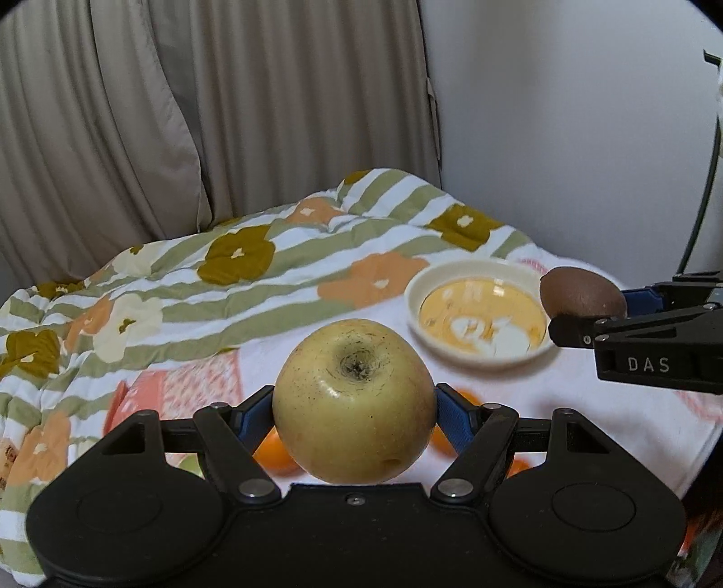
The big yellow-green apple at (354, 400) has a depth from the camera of 4.4 in.
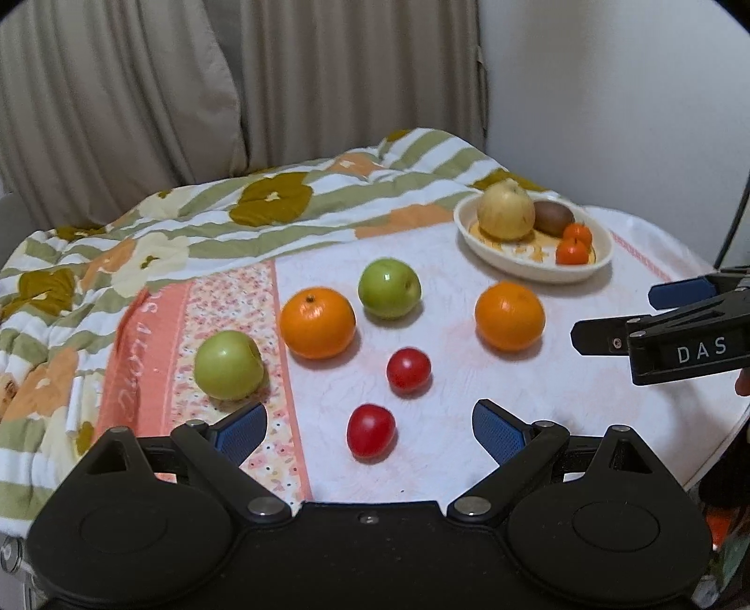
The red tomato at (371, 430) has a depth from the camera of 8.3 in.
